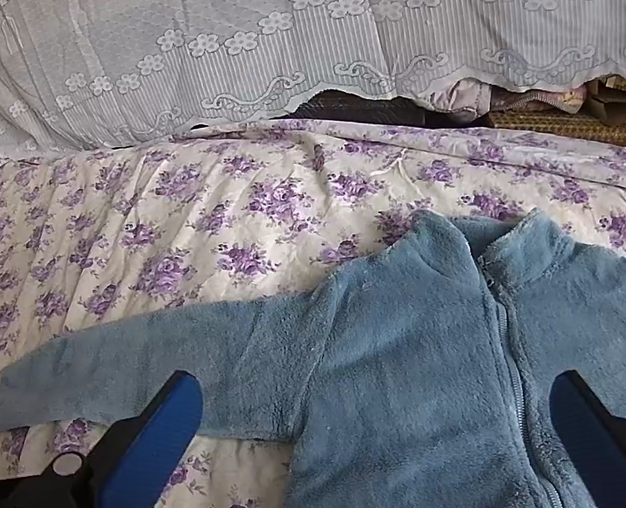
[request] Need depth of point (442, 16) from the camera. (Unit: mm)
[reply] 527
[request] Say whether point (38, 58) sits closer to the lens than point (45, 311) does. Return a boolean.
[reply] False
[request] How far from the camera would you say point (373, 313) is in mm?
[reply] 348
[request] How much distance lies between point (442, 16) and point (38, 58), point to point in mm?
[reply] 729
[request] Is point (574, 295) located more distant from the camera compared to point (238, 294)? Return a boolean.
[reply] False
[request] Depth estimate for point (435, 330), please. (Unit: mm)
[reply] 332
